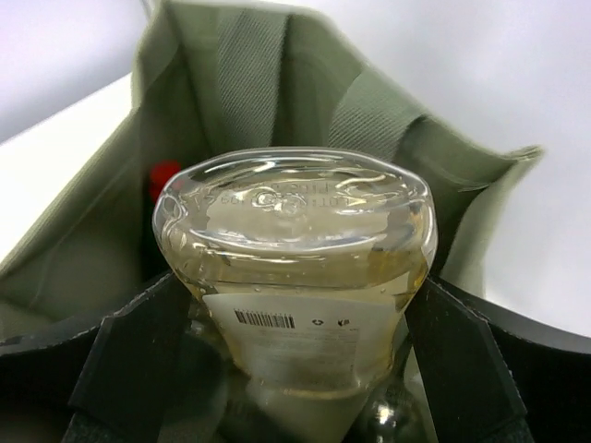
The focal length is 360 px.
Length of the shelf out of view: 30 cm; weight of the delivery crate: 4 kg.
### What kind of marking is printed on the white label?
It has a barcode made of dark vertical lines, with a couple of small symbols beside it.

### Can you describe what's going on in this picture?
A clear container with pale yellowish contents is held between two dark gripper fingers, over or inside an open olive-green bag. Other items sit in the shadows of the bag, including something with a bit of red. The background is plain and whitish.

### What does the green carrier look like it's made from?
Woven fabric, like canvas

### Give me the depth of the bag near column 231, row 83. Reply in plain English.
About 24.7 centimeters.

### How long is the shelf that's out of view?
30 cm

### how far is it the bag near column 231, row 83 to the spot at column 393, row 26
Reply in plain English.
Roughly 14.4 centimeters.

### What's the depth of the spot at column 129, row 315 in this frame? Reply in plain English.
Somewhere near 9.5 centimeters.

